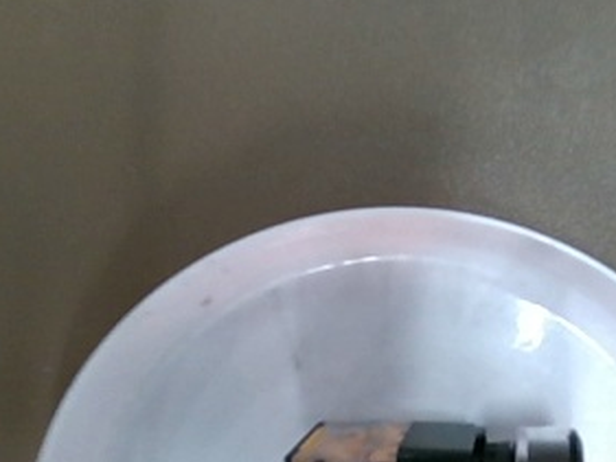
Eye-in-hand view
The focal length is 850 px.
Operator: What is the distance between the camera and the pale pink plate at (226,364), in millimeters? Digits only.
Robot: 216
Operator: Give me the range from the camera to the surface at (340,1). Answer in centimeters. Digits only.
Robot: 21.5
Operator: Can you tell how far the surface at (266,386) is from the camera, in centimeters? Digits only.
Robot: 21.6
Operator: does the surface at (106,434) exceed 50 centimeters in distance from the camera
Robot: no
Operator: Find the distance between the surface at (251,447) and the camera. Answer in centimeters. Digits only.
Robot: 21.8
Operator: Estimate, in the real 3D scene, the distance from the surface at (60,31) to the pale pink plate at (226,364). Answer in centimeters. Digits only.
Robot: 9.2
